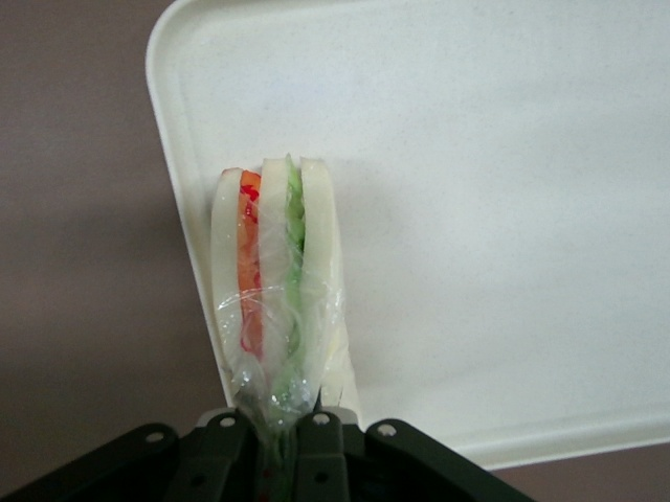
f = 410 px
| shallower of the cream tray at pixel (x=503, y=209) and the surface at (x=250, y=194) | The surface at (x=250, y=194) |
| nearer the camera, the sandwich at pixel (x=275, y=282) or the surface at (x=478, y=245) | The sandwich at pixel (x=275, y=282) |
| distance camera to the surface at (x=381, y=358) | 0.23 m |
| the surface at (x=136, y=420) distance to camera | 0.24 m |
